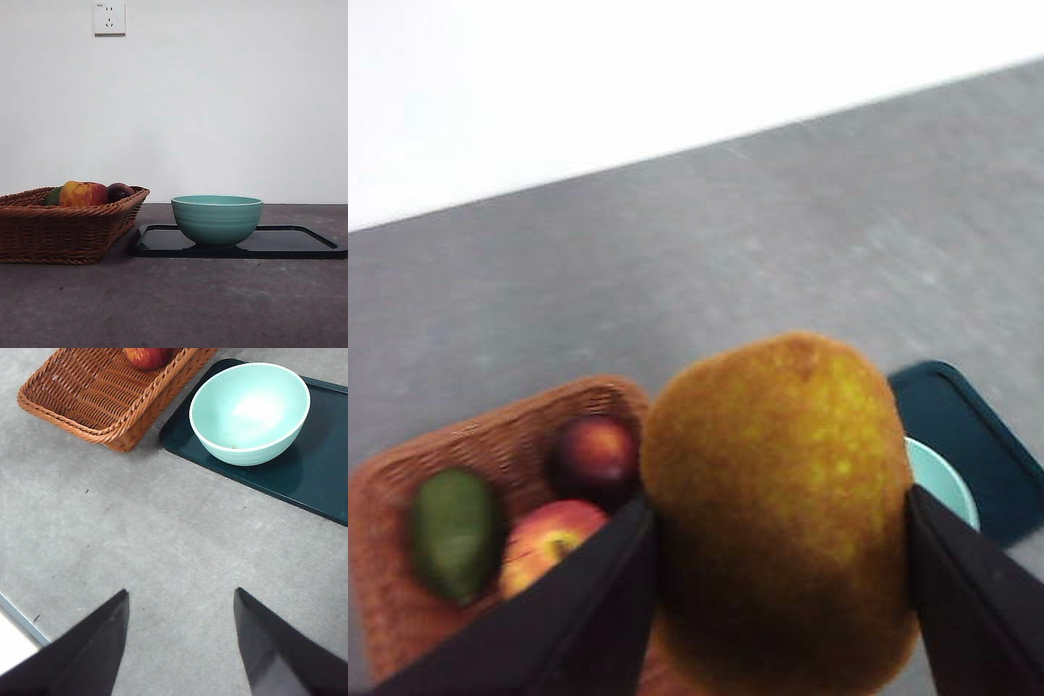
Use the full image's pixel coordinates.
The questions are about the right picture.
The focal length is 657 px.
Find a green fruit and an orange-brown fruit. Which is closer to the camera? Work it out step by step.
Green fruit: pixel (452, 528), depth ≈ 39.6 cm
Orange-brown fruit: pixel (779, 502), depth ≈ 10.2 cm
Comparison: 10.2 < 39.6
Closer to the camera: orange-brown fruit
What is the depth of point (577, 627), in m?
0.081
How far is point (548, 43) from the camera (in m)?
0.574
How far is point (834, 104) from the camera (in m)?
0.815
